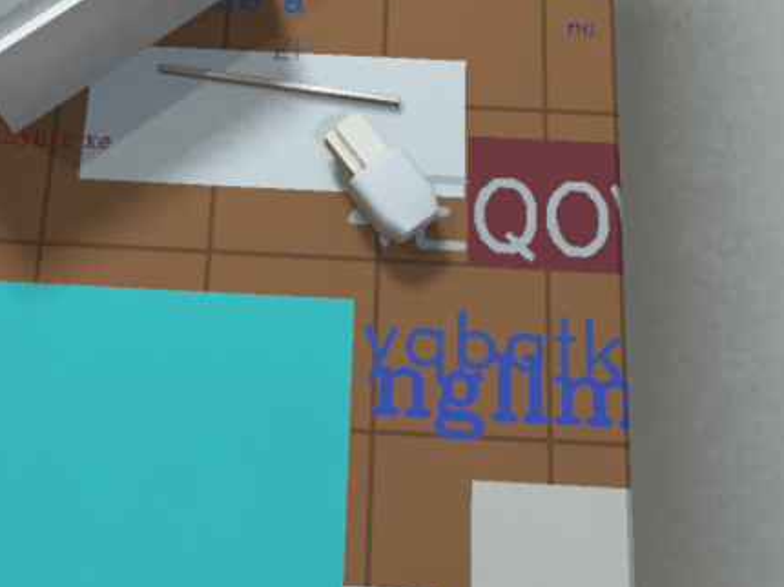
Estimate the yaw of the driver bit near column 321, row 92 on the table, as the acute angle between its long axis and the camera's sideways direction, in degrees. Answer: 7 deg
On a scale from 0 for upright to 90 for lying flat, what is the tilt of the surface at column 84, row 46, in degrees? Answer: 0 deg
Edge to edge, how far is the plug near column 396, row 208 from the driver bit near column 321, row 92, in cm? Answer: 0.8cm
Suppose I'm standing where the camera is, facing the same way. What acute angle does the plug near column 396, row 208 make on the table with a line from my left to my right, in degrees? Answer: 53 deg
